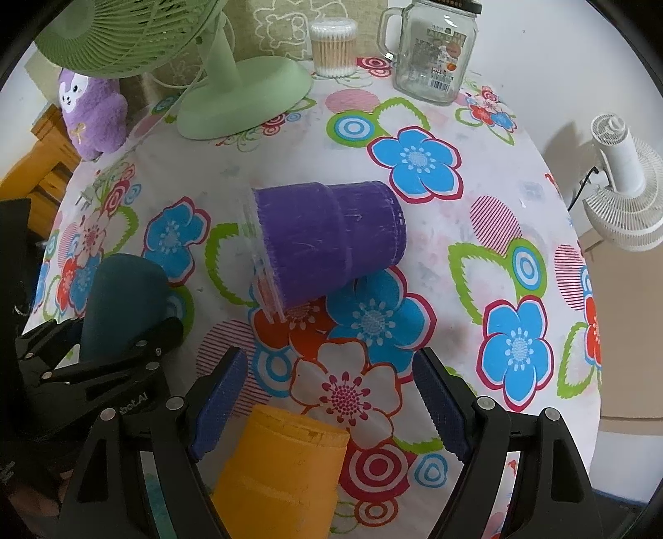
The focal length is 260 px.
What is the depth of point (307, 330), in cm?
15.9
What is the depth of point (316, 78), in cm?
24.1
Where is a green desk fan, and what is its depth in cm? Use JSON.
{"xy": [245, 95], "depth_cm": 21.0}
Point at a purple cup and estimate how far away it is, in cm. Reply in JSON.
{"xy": [327, 241], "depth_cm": 11.2}
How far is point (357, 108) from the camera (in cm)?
21.7
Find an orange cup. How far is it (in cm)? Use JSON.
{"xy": [282, 473], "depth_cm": 8.8}
